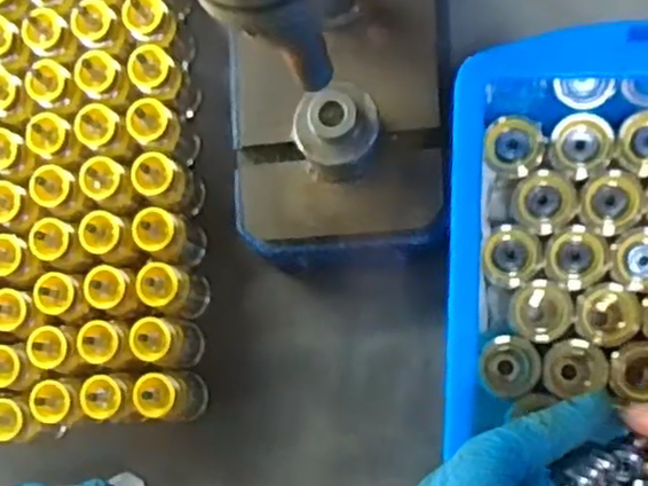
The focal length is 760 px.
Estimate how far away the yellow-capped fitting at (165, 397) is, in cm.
45.7
